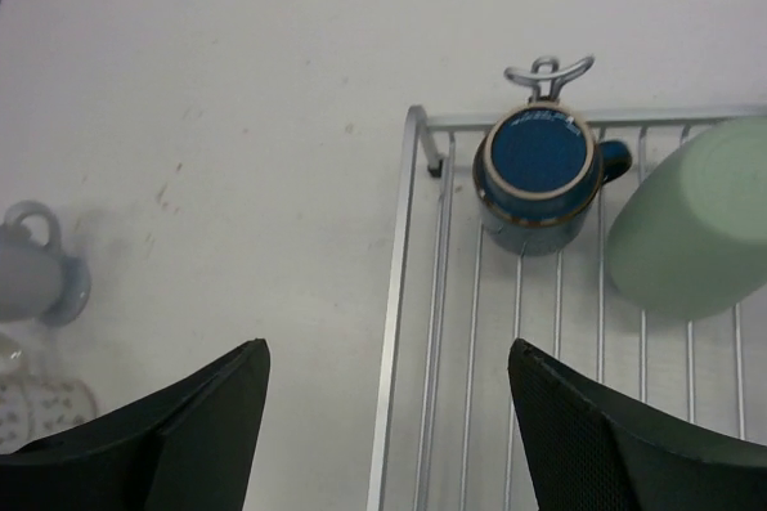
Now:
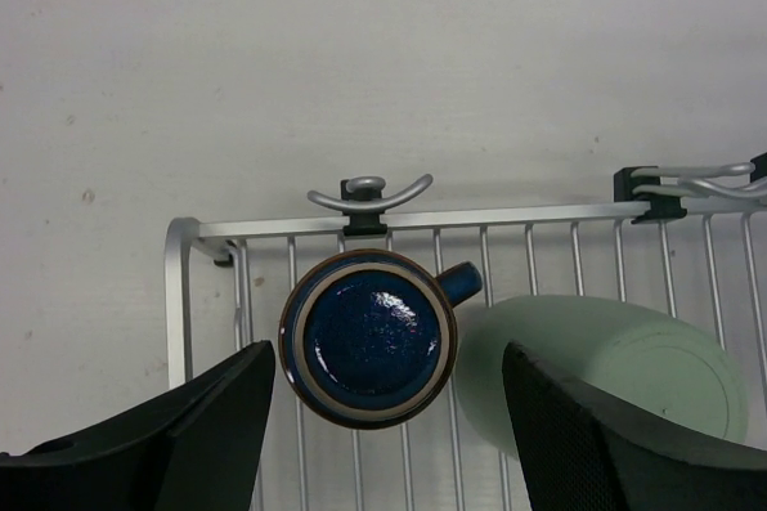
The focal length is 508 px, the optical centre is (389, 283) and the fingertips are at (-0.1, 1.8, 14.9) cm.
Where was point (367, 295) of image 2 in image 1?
[536, 124]
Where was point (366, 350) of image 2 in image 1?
[531, 157]
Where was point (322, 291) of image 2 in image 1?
[504, 121]
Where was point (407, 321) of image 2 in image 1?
[563, 140]
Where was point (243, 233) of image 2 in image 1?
[456, 124]
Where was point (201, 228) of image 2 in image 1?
[428, 118]
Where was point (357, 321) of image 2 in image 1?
[527, 140]
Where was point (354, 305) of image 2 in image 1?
[526, 129]
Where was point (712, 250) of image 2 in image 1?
out of view
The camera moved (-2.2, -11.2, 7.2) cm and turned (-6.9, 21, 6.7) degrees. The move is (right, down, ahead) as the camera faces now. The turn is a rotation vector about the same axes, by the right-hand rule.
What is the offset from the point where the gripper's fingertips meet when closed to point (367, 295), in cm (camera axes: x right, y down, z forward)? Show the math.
Same point in image 1: (536, 124)
Lens distortion: small
Without the rotation = (536, 124) rotated by (6.9, -21, -6.7) degrees = (325, 54)
Shift in y = 54 - 295 = -241 px
Pixels from centre = 54 - 283 = -229 px
Depth = (focal length × move down - pixels from centre × move ahead) / shift = (508 × (-11.2) - (-229) × 7.2) / (-241) = (-5689.6 - (-1648.8)) / (-241) = -4040.8 / (-241) = 16.8 cm
Right of the camera = (x - centre x) × depth / focal length = (367 - 389) × 16.8 / 508 = -0.7 cm
Down from the camera = (y - centre y) × depth / focal length = (295 - 283) × 16.8 / 508 = 0.4 cm
Offset = (right, down, depth) - fingertips = (-0.7, 0.4, 16.8) - (-0.1, 1.8, 14.9) = (-0.6, -1.4, 1.9) cm
Is that point where the fingertips would close? no
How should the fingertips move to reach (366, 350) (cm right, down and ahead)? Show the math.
Same point in image 1: (531, 157)
Lens distortion: small
Without the rotation = (531, 157) rotated by (6.9, -21, -6.7) degrees = (324, 89)
Shift in y = 89 - 350 = -261 px
Pixels from centre = 89 - 283 = -194 px
Depth = (focal length × move down - pixels from centre × move ahead) / shift = (508 × (-11.2) - (-194) × 7.2) / (-261) = (-5689.6 - (-1396.8)) / (-261) = -4292.8 / (-261) = 16.4 cm
Right of the camera = (x - centre x) × depth / focal length = (366 - 389) × 16.4 / 508 = -0.7 cm
Down from the camera = (y - centre y) × depth / focal length = (350 - 283) × 16.4 / 508 = 2.2 cm
Offset = (right, down, depth) - fingertips = (-0.7, 2.2, 16.4) - (-0.1, 1.8, 14.9) = (-0.6, 0.4, 1.5) cm
Is that point where the fingertips would close? maybe
